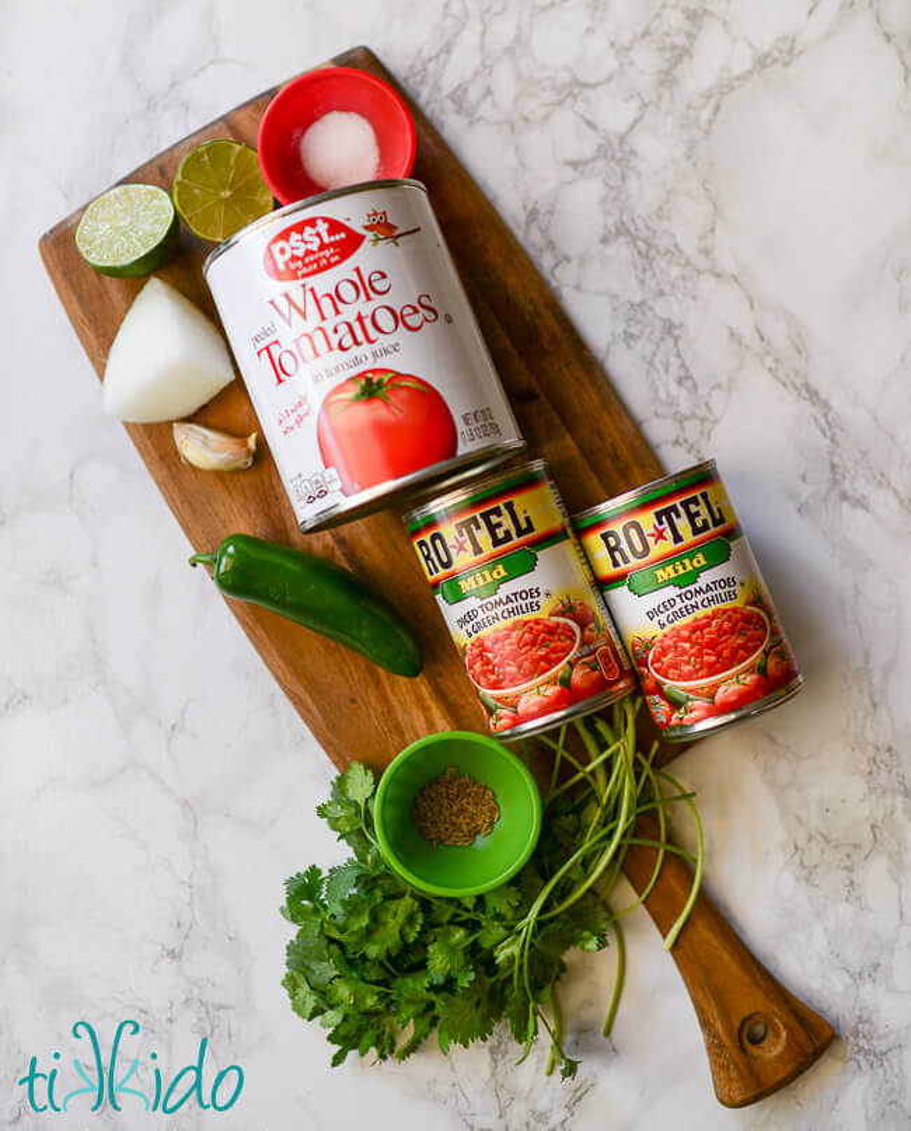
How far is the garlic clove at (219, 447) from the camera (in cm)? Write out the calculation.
Opposite edges: (174, 443), (256, 455)
True size ≈ 3.9 cm
Size in pixels = sqrt((256 - 174)^2 + (455 - 443)^2) = 83 px
Focal length ≈ 1440 px
Depth = focal length * true size / size in pixels = 1440 * 3.9 / 83 = 67.7 cm
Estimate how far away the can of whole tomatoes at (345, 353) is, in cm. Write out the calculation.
Opposite edges: (301, 202), (413, 487)
True size ≈ 12.8 cm
Size in pixels = sqrt((413 - 301)^2 + (487 - 202)^2) = 306 px
Depth = focal length * true size / size in pixels = 1440 * 12.8 / 306 = 60.2 cm
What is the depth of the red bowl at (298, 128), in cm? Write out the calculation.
Opposite edges: (257, 137), (416, 137)
True size ≈ 7.2 cm
Size in pixels = 416 - 257 = 159 px
Depth = focal length * true size / size in pixels = 1440 * 7.2 / 159 = 65.2 cm
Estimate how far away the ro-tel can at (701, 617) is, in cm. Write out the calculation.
Opposite edges: (643, 485), (738, 720)
True size ≈ 10.7 cm
Size in pixels = sqrt((738 - 643)^2 + (720 - 485)^2) = 253 px
Depth = focal length * true size / size in pixels = 1440 * 10.7 / 253 = 60.9 cm
